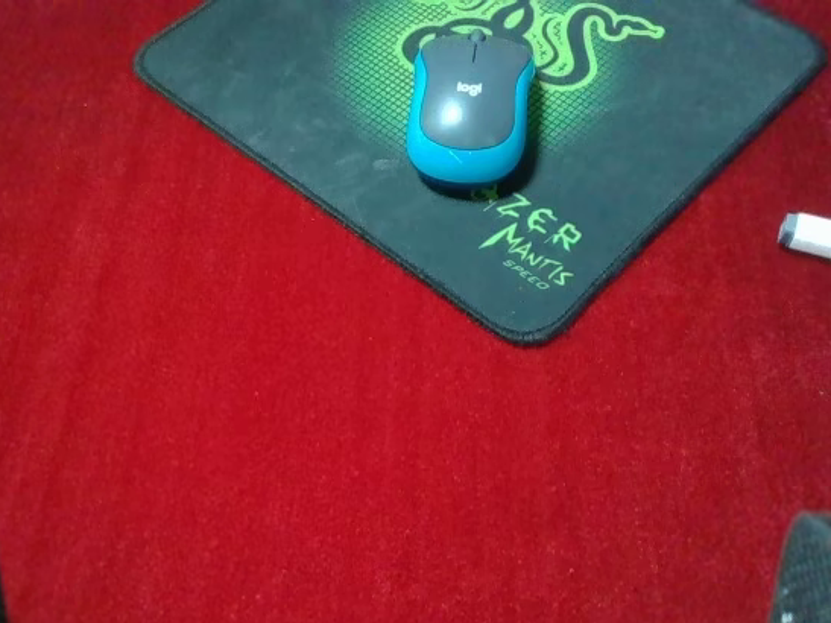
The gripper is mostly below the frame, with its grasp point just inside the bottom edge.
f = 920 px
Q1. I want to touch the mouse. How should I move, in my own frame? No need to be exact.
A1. Shift 0.05 metres right, 0.03 metres up and 0.34 metres forward.

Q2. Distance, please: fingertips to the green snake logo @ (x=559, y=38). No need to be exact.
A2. Something like 0.43 metres.

